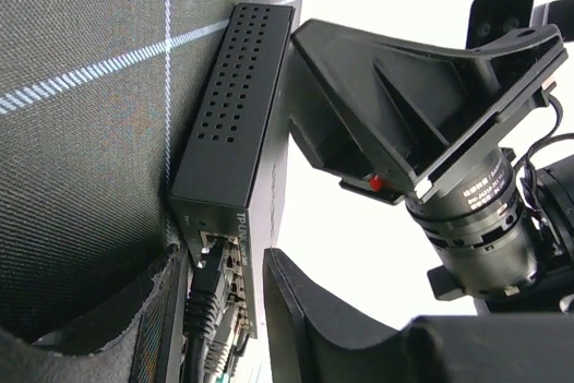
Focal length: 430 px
Question: Is the black plug at (203, 283) left or right of the gripper, and by how much?
Answer: 0.7 cm to the left.

Question: In this image, how far are the gripper's fingertips from the occupied switch port at (207, 242)?
Answer: ~1.0 cm.

